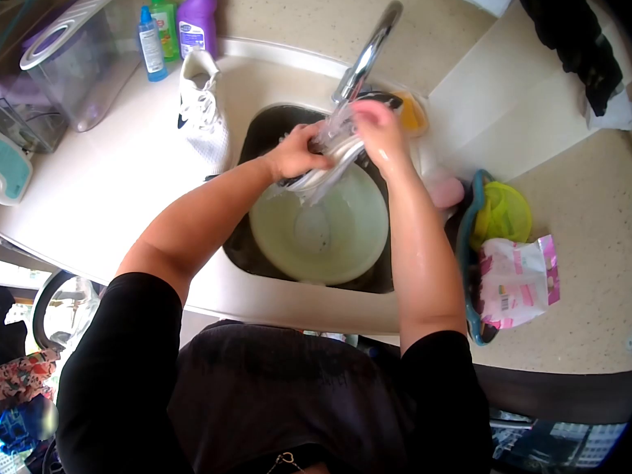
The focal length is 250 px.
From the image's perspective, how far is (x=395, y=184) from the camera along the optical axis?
291 mm

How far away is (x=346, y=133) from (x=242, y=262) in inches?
14.09

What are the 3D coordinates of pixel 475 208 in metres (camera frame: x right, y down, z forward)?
(0.333, -0.055, 0.445)

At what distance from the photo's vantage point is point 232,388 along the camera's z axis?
18.4cm

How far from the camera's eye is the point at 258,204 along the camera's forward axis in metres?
0.506

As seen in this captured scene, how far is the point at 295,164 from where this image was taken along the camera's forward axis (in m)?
0.347

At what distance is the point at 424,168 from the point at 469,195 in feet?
0.461

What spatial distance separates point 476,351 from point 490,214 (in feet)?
1.098

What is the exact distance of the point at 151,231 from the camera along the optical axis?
0.768ft

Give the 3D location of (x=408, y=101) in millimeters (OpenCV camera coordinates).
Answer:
(243, -342, 544)

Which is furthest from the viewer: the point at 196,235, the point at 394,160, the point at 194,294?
the point at 194,294

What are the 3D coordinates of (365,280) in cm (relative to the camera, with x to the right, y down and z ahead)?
(12.0, 10.5, 59.7)

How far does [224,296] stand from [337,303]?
7.35 inches

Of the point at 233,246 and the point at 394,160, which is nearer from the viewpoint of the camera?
the point at 394,160

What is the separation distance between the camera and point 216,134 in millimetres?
376

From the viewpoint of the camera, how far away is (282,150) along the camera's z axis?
13.82 inches

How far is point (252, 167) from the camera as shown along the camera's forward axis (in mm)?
325

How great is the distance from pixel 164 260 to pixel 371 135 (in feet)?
0.912

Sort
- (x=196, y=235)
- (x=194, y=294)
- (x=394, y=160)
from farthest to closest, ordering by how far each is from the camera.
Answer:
(x=194, y=294) → (x=394, y=160) → (x=196, y=235)

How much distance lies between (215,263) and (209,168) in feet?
0.506

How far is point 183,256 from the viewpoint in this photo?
24.4 centimetres

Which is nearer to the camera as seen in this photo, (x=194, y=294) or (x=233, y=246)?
(x=194, y=294)
